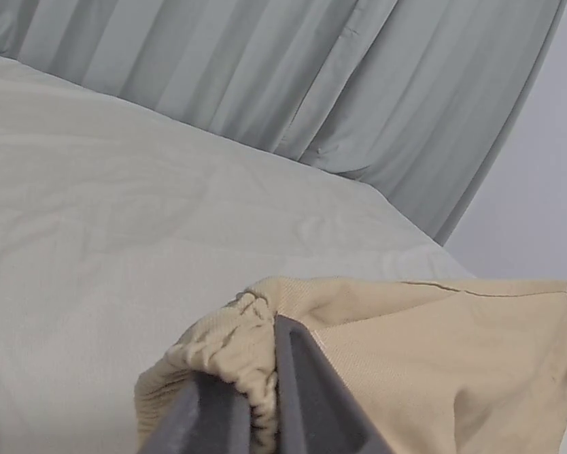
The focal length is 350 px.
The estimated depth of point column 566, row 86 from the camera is 1.64 m.
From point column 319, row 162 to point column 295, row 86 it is 0.35 m.
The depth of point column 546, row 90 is 1.71 m.
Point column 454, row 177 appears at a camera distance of 1.89 m.
